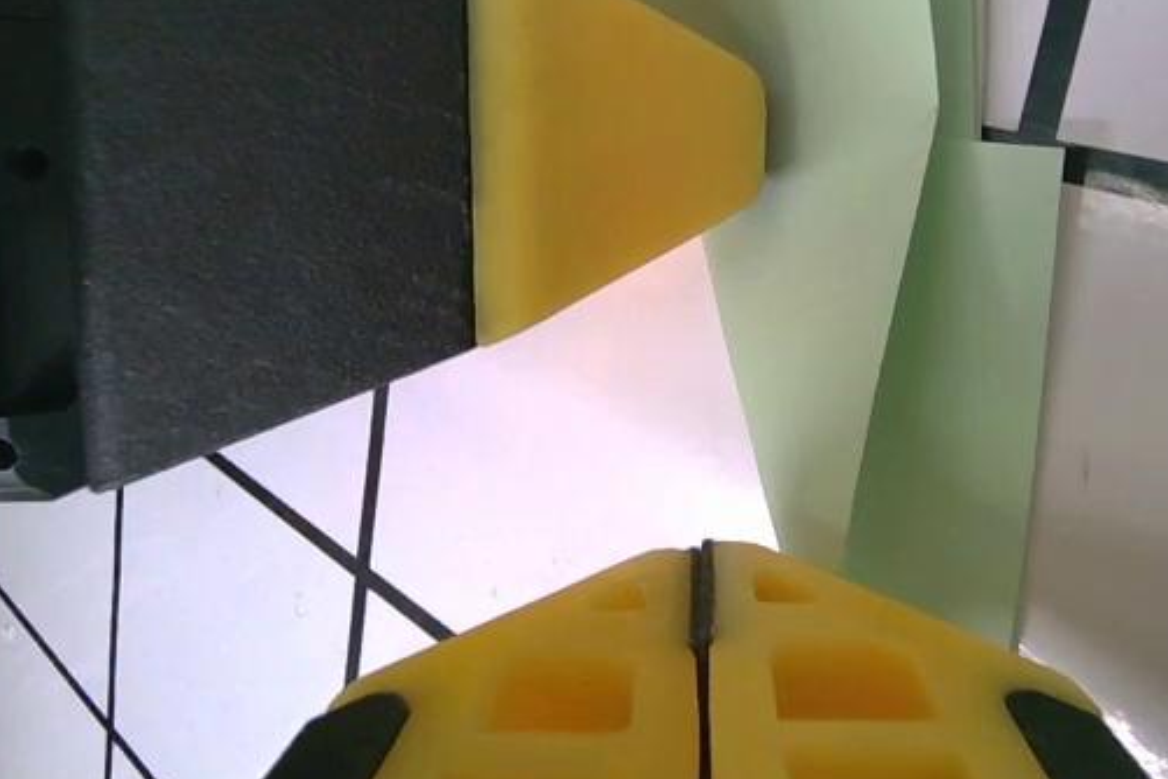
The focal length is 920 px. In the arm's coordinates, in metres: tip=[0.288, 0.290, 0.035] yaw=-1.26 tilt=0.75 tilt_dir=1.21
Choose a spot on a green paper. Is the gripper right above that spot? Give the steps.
Green paper: pixel (940, 528)
Where the gripper would land: (814, 535)
Error right in the picture ≈ 0.015 m
Error up in the picture ≈ 0.004 m
Picture right, in the arm's axes = (cos(yaw), sin(yaw)) = (cos(-1.26), sin(-1.26)) = (0.306, -0.952)
Picture up, in the arm's axes = (-sin(yaw), cos(yaw)) = (0.952, 0.306)
Move = error right × picture right + error up × picture up = 0.015 × (0.306, -0.952) + 0.004 × (0.952, 0.306) = (0.008, -0.013) m
New position = tip + move = (0.288, 0.290) + (0.008, -0.013) = (0.296, 0.277) m
Distance to move = √(0.008² + (-0.013)²) = 0.015 m
Lined up (within 0.02 m)? 0.015 < 0.02, so yes
